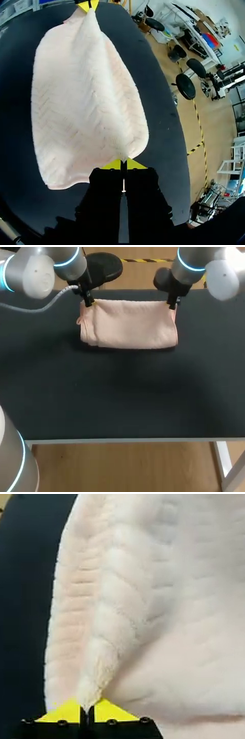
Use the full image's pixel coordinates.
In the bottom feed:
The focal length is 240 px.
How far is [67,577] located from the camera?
19.7 cm

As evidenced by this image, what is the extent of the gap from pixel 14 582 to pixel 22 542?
55 millimetres

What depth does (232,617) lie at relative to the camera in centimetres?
18.5

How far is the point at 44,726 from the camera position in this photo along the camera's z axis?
7.8 cm

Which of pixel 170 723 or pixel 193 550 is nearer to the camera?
pixel 170 723

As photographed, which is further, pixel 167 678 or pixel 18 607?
pixel 18 607

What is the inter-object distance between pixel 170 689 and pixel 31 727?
10.7cm

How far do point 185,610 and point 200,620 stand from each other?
15mm

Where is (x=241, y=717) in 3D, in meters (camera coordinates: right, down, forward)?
(0.100, 0.082, 0.163)

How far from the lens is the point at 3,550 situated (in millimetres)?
264

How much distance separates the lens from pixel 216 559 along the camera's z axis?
0.192m

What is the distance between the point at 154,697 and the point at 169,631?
48 mm

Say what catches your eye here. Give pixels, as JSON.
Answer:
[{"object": "pink towel", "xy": [174, 587]}]

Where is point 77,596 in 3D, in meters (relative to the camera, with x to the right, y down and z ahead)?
(-0.037, -0.016, 0.189)

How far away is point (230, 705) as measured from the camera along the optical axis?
0.162 metres

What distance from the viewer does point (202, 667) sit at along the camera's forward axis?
0.168 metres

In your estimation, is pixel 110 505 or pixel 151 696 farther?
pixel 110 505

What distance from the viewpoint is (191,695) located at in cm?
16.1
